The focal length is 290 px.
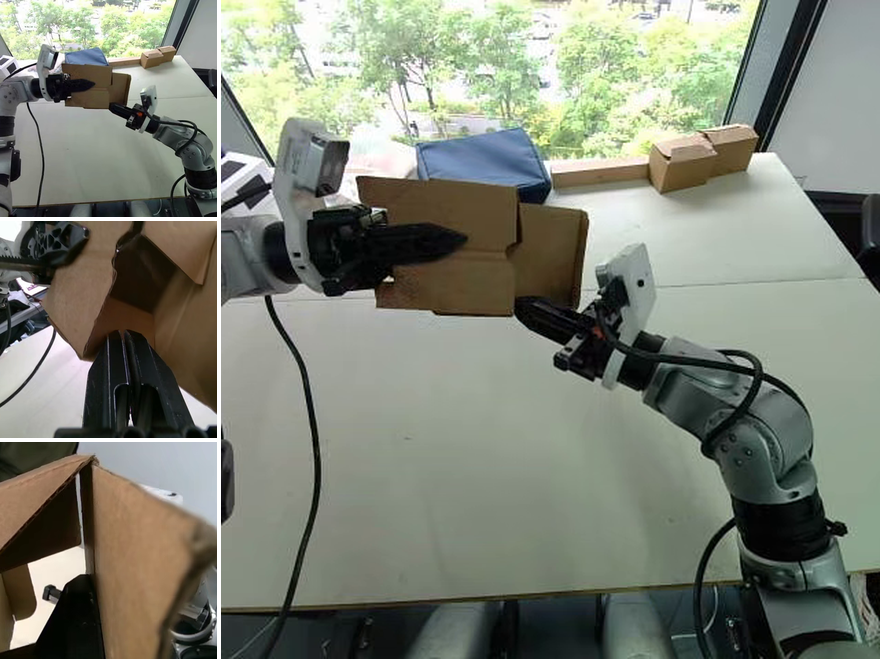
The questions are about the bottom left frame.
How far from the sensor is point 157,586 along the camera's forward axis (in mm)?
45

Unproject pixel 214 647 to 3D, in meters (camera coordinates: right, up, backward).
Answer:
(0.134, -0.124, -0.390)

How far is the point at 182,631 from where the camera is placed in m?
0.384

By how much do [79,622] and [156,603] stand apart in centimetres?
2.5

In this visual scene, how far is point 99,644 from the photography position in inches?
2.40

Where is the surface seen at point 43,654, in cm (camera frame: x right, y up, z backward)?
(-1.3, -2.2, -5.9)

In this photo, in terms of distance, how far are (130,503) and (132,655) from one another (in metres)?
0.028

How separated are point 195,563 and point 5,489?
40mm

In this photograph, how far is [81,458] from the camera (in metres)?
0.067

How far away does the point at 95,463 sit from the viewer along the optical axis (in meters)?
0.069

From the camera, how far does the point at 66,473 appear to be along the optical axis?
2.37 inches

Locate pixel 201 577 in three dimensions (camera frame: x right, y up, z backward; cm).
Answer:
(1.2, -0.4, -4.0)

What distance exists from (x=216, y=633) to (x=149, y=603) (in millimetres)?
384

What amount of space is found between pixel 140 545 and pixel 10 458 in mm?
934

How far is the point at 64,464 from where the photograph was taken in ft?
0.205

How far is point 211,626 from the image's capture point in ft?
1.245

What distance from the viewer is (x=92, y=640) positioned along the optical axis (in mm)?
61
